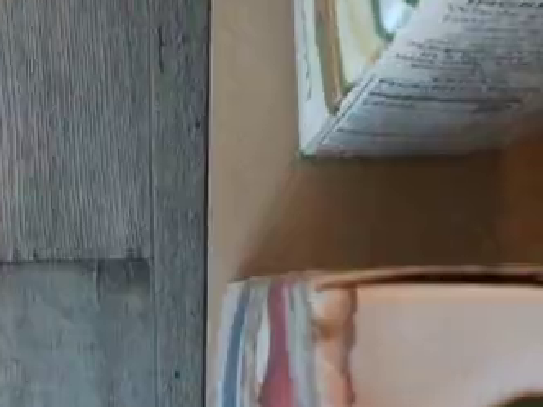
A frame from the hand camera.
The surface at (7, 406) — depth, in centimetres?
Roughly 38.4 centimetres.

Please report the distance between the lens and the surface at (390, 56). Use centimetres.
Looks like 17.7 centimetres.

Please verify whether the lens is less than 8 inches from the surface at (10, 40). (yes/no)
no

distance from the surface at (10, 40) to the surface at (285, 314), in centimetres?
Approximately 29.0 centimetres.

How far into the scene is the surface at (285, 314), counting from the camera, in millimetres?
141 millimetres or so.

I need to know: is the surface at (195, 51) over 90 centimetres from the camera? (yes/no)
no

